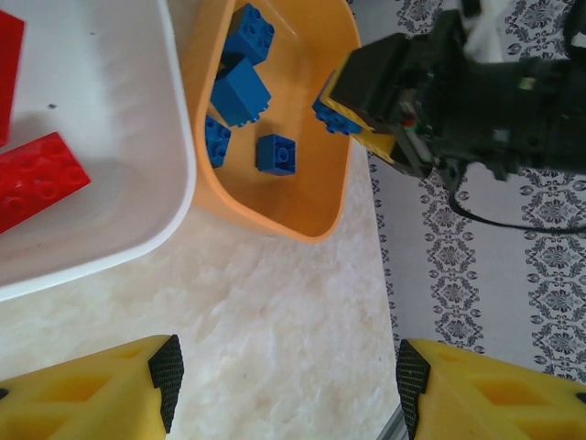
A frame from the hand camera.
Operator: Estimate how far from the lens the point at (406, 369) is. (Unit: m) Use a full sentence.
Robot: Along the camera's viewing axis, the point at (406, 369) is 0.088 meters out.
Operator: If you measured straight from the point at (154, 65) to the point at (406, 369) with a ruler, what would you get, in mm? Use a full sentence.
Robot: The point at (154, 65) and the point at (406, 369) sit about 199 millimeters from each other.
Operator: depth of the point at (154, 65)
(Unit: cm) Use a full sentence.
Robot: The depth of the point at (154, 65) is 20.2 centimeters.
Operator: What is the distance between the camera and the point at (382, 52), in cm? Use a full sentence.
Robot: Relative to the camera, the point at (382, 52) sits at a depth of 22.8 centimeters.
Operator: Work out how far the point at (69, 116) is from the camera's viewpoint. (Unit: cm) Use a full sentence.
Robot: The point at (69, 116) sits 21.3 centimeters from the camera.
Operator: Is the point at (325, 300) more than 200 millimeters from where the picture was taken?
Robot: Yes.
